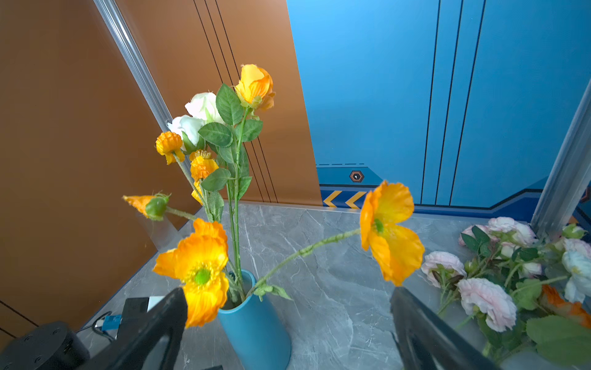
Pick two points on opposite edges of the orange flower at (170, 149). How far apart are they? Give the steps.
True span ≈ 4.7 cm
Opposite edges: (166, 131), (173, 162)
Span in pixels = √((173 − 166)² + (162 − 131)²) = 32 px
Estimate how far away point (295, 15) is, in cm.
52.1
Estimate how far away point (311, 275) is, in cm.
56.1
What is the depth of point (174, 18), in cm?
64.7
